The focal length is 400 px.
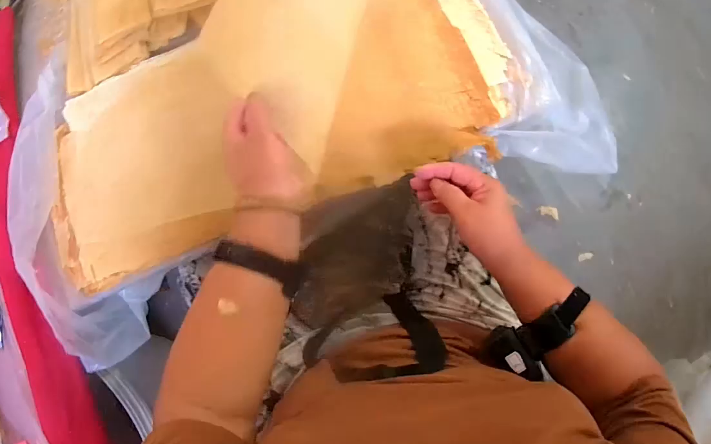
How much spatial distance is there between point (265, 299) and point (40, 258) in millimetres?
521

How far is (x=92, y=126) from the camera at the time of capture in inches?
21.02

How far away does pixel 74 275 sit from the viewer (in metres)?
0.533

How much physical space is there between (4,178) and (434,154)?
0.669 metres

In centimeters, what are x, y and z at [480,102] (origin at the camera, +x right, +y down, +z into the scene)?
(17.0, -16.3, 50.4)

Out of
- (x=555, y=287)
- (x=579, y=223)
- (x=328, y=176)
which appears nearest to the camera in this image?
(x=555, y=287)

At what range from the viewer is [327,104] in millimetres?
448

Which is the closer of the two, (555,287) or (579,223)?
(555,287)

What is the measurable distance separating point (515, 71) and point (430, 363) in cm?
42.7

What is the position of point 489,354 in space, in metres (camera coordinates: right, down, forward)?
(0.133, 0.130, 0.362)

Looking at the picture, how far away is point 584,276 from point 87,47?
1256mm

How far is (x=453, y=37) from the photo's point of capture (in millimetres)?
513

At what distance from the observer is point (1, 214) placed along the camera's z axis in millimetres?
434

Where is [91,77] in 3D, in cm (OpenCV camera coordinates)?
(-42.9, -23.9, 51.1)

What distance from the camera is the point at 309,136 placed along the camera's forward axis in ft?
1.454

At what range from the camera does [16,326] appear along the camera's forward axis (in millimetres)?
428

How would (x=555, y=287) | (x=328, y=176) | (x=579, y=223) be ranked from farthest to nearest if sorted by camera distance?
1. (x=579, y=223)
2. (x=328, y=176)
3. (x=555, y=287)

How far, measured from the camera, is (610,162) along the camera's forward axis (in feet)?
1.673

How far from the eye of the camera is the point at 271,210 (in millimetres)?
355

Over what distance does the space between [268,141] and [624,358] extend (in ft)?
1.305

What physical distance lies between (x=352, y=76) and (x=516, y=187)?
0.660 m
